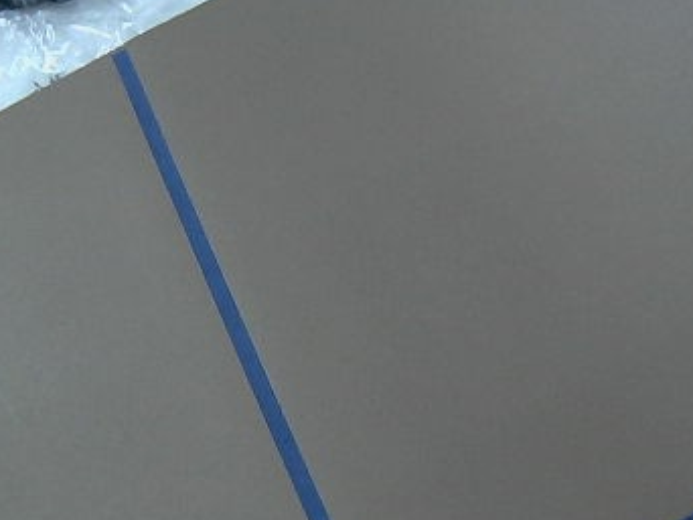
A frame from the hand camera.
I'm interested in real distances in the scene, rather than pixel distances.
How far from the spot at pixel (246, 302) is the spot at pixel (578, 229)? ~18.2 centimeters
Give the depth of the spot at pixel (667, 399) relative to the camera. ~44.1 centimeters
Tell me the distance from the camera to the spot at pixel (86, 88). ~59.7 centimeters
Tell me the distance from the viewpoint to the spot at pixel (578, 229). ~48.3 centimeters
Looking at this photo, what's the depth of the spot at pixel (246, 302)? ~51.9 centimeters
